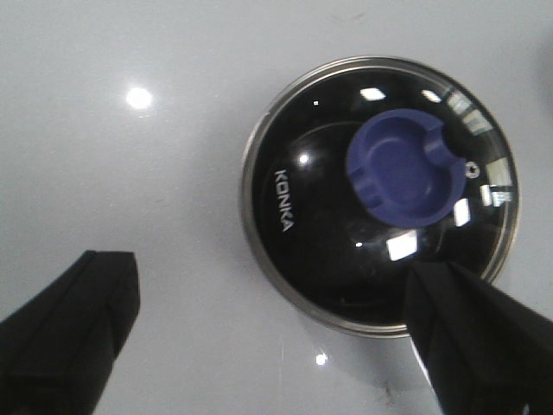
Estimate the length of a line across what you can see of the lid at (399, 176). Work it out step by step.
True span ≈ 17.0 cm
Edges: (260, 264), (491, 119)
Span in the image = √((491 - 260)² + (264 - 119)²) = 273 px
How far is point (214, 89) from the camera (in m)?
0.360
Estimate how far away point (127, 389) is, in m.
0.319
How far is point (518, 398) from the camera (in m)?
0.075
